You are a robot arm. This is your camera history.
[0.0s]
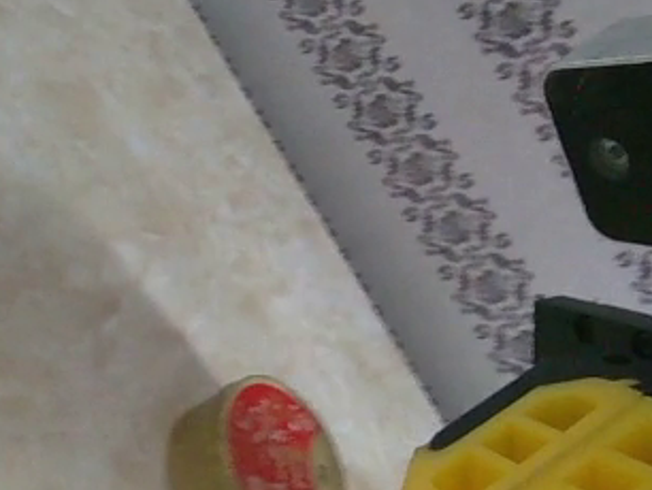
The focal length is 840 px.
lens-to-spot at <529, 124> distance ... 27.6 inches
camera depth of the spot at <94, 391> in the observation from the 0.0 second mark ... 15.7 inches
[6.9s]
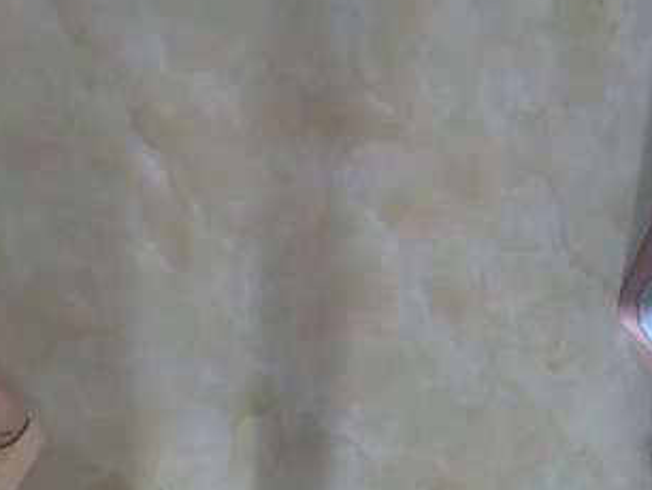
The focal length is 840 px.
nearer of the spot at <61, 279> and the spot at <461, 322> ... the spot at <61, 279>
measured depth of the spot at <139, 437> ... 9.6 inches
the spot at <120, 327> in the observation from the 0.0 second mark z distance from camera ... 17.2 inches
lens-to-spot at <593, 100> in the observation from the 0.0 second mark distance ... 6.5 inches
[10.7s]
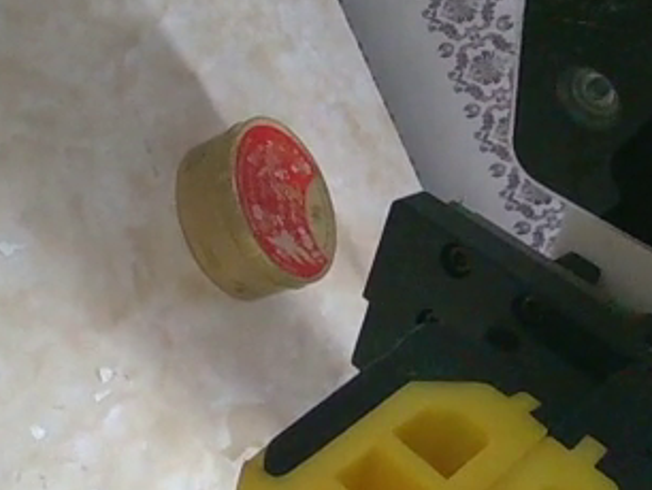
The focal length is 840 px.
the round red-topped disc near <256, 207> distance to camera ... 17.4 inches
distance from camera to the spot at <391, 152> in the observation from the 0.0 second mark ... 29.5 inches
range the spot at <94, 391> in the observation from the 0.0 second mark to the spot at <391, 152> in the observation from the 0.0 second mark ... 16.4 inches
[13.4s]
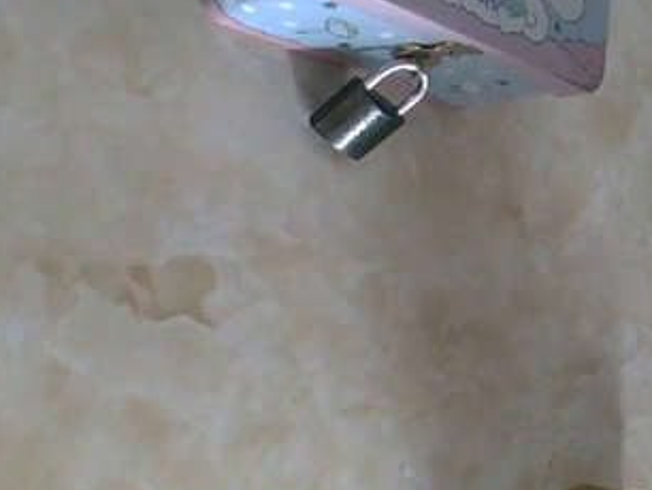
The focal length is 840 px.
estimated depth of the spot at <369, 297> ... 15.5 inches
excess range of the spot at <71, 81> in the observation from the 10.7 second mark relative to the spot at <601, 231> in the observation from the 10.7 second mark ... 10.0 inches
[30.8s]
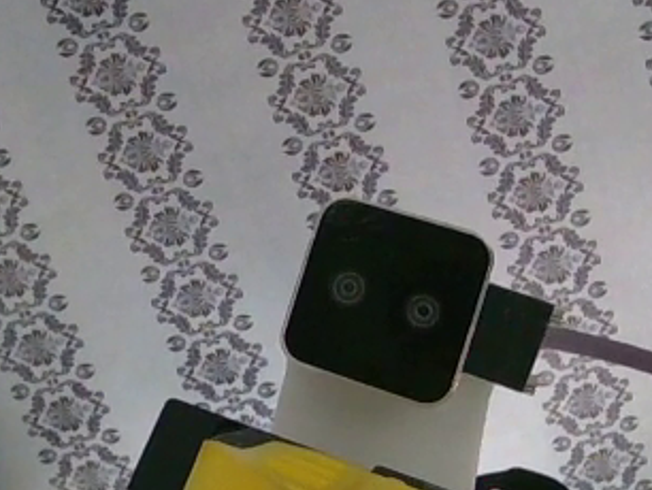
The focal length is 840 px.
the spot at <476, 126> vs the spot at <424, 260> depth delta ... 16.9 inches
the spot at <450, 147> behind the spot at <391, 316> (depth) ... 17.0 inches
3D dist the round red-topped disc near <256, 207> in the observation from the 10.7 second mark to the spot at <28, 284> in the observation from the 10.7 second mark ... 5.3 inches
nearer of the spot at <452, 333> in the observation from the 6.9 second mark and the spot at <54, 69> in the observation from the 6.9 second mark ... the spot at <54, 69> in the observation from the 6.9 second mark
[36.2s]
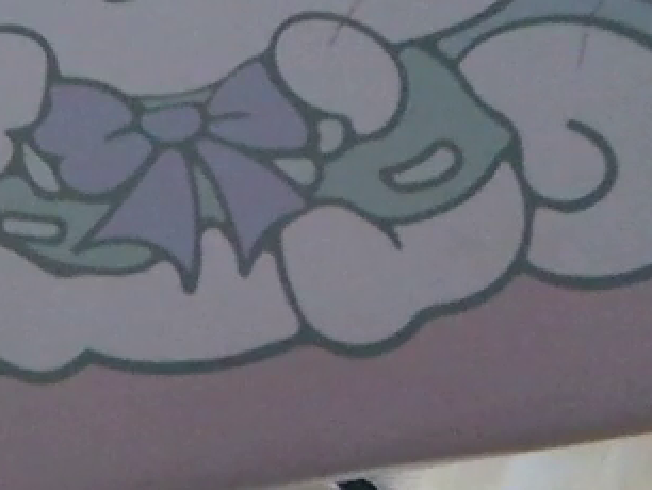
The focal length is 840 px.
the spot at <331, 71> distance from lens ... 2.6 inches
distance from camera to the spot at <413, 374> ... 2.3 inches
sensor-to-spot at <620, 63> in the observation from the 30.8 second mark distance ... 24.5 inches
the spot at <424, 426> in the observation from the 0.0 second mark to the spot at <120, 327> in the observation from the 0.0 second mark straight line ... 12.1 inches
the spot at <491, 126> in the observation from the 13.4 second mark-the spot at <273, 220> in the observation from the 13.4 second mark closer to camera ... the spot at <273, 220> in the observation from the 13.4 second mark
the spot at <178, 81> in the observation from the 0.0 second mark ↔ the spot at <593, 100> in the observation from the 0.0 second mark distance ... 19.6 inches
